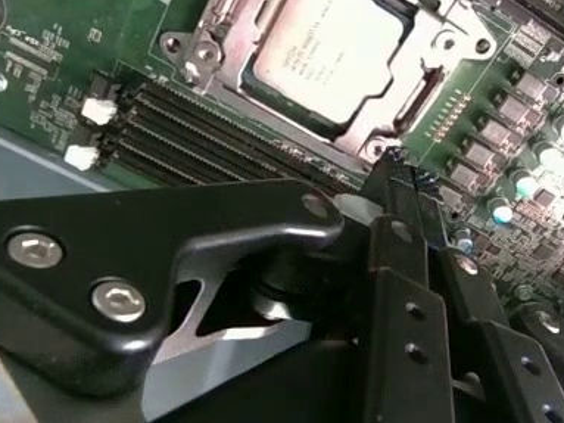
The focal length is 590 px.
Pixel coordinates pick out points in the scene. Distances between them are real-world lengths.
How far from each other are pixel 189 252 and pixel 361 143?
0.455 feet

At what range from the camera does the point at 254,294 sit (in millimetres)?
108

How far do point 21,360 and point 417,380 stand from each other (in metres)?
0.049

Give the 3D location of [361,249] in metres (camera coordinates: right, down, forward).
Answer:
(0.016, 0.008, 0.116)

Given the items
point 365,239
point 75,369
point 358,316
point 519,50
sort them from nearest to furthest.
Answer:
point 75,369 → point 358,316 → point 365,239 → point 519,50

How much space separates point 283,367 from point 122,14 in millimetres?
169

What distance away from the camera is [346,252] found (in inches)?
4.43

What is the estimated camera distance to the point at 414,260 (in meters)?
0.109

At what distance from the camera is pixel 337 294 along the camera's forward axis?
0.112m

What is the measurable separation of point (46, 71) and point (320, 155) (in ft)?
0.343

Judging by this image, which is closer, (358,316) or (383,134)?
(358,316)

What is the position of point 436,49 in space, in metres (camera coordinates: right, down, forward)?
(0.053, -0.055, 0.196)

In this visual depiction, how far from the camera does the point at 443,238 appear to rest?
12.8 centimetres

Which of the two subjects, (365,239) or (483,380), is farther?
(365,239)

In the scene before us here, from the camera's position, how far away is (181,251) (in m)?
0.088

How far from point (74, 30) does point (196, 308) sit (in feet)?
0.509

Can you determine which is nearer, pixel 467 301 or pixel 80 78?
pixel 467 301

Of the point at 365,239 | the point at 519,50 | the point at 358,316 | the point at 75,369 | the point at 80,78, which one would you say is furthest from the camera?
the point at 80,78

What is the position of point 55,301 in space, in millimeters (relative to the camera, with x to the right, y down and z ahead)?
(-26, 10, 71)

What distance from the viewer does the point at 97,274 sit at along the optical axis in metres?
0.077

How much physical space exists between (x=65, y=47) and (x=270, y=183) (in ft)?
0.463

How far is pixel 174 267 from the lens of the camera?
0.276ft

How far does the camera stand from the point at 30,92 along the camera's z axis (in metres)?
0.231
